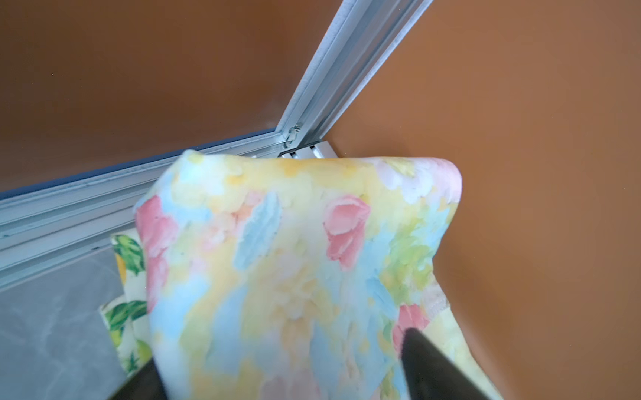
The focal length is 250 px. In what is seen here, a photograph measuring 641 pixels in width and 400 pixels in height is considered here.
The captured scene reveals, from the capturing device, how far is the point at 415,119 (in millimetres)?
230

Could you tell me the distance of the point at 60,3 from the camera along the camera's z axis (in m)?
0.086

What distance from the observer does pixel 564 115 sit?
0.170 m

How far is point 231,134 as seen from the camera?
0.768ft

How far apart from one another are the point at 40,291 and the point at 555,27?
308mm

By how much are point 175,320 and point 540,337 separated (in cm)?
28.0

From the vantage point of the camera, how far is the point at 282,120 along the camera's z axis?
274mm

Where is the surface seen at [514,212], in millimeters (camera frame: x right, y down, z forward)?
(146, 9, 205)

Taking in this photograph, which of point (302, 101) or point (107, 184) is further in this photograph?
point (302, 101)

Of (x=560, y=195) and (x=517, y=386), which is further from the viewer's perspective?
(x=517, y=386)

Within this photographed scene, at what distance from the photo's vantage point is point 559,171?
0.593 ft

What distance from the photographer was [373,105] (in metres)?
0.252

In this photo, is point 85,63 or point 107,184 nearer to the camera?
point 85,63

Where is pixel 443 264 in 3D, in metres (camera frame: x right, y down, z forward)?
(0.119, 0.059, 0.256)

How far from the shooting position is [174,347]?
0.195ft

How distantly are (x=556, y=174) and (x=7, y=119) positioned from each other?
1.017ft

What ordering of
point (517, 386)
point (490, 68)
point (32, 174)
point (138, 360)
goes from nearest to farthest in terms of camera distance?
point (138, 360), point (32, 174), point (490, 68), point (517, 386)

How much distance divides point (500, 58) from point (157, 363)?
24.4cm

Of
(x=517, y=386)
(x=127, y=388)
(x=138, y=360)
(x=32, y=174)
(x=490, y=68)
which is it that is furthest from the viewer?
(x=517, y=386)

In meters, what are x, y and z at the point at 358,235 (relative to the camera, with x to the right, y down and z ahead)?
(0.017, 0.015, 0.119)

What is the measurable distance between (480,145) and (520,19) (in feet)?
0.250

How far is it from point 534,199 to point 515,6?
120 mm

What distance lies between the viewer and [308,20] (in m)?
0.180
